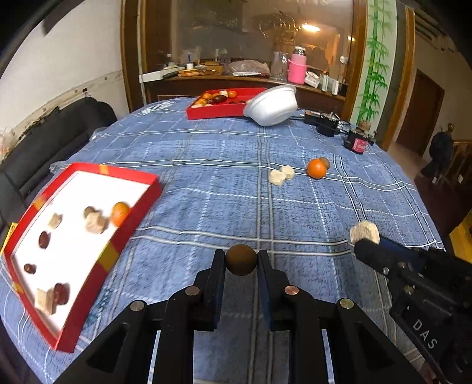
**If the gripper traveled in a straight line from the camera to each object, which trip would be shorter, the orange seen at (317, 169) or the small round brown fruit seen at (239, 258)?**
The small round brown fruit.

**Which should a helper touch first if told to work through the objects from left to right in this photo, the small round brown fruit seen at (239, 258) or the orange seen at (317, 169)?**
The small round brown fruit.

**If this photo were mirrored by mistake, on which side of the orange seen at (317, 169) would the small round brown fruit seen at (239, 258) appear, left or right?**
Right.

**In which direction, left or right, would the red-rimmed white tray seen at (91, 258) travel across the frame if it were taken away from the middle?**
Left.

